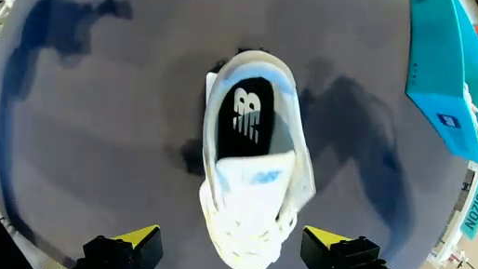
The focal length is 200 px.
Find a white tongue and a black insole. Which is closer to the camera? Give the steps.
White tongue: pixel (253, 182), depth ~ 15.8 cm
Black insole: pixel (247, 115), depth ~ 20.6 cm
Compare the depths: 15.8 < 20.6
Answer: white tongue
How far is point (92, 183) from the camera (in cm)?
25.6
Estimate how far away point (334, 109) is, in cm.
25.1
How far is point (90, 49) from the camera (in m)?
0.201
